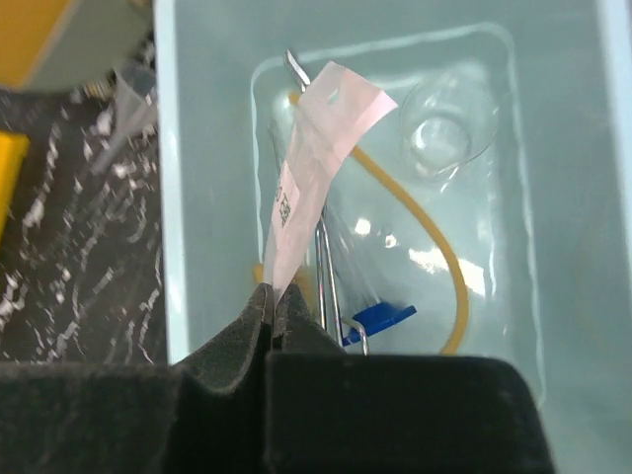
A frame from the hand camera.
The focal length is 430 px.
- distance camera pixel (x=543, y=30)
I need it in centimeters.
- Pixel (x=543, y=30) sits about 23.9 centimeters away.
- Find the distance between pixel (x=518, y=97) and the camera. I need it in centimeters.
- Looks like 28.8 centimeters.
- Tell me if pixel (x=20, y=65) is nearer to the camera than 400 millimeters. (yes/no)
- Yes
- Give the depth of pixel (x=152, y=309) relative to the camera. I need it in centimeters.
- Estimated at 36.8 centimeters.
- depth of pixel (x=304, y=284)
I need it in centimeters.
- Somewhere near 31.4 centimeters.
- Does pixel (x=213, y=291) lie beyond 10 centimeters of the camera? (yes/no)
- Yes
